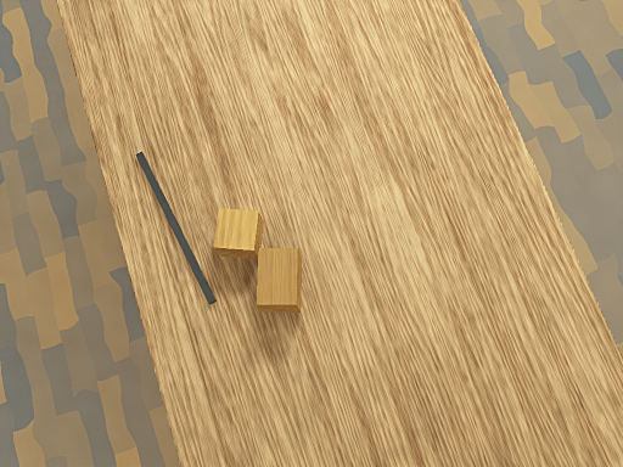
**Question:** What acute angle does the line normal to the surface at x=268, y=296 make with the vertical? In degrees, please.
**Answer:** 0

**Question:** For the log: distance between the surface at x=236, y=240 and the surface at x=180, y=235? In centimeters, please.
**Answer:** 10.1

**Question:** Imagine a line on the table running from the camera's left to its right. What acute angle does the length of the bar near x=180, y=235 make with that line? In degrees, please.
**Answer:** 62

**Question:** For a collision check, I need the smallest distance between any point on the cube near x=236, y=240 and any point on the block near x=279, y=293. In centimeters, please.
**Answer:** 0.7

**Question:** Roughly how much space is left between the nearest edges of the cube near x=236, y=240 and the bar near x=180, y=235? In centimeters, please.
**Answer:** 3.3

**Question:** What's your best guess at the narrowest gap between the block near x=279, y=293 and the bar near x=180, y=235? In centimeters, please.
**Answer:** 6.4

